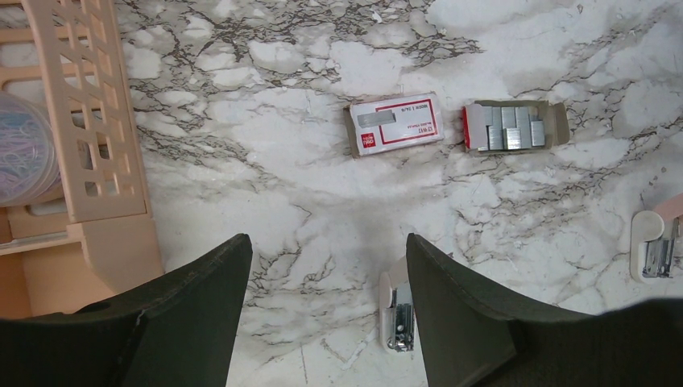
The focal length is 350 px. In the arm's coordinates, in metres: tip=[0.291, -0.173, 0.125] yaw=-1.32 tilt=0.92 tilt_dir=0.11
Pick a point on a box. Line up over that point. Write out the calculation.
Box: at (397, 122)
Where the gripper would land: (305, 228)
Gap right in the picture ≈ 0.065 m
Gap up in the picture ≈ 0.077 m
Picture right, in the arm's axes = (cos(yaw), sin(yaw)) = (cos(-1.32), sin(-1.32)) = (0.248, -0.969)
Picture up, in the arm's axes = (-sin(yaw), cos(yaw)) = (0.969, 0.248)
Move = gap right × picture right + gap up × picture up = 0.065 × (0.248, -0.969) + 0.077 × (0.969, 0.248) = (0.091, -0.044) m
New position = tip + move = (0.291, -0.173) + (0.091, -0.044) = (0.382, -0.217) m
Length of the move = √(0.091² + (-0.044)²) = 0.101 m
Lined up already (within 0.02 m)? 0.101 ≥ 0.02, so no
